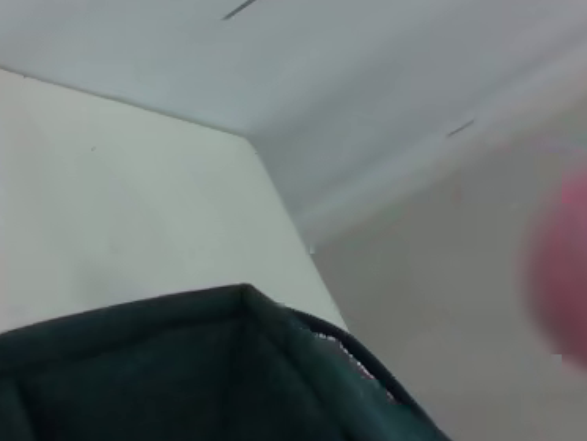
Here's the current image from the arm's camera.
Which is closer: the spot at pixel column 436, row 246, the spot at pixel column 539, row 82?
The spot at pixel column 539, row 82 is the nearer one.
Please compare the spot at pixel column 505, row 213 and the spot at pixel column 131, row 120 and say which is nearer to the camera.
That's the spot at pixel column 131, row 120.
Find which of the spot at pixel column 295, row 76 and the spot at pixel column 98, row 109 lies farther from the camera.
The spot at pixel column 295, row 76 is more distant.
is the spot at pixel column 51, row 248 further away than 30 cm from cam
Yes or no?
Yes
